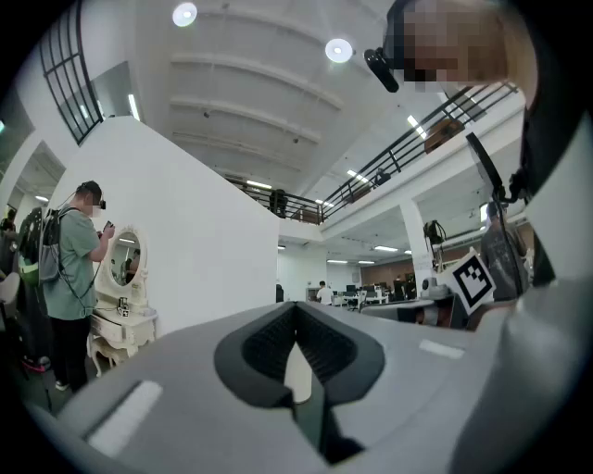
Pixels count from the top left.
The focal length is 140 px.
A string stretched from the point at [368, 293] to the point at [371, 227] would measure 306 cm.
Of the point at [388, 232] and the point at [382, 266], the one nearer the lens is the point at [388, 232].
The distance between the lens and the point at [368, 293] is 497 cm.
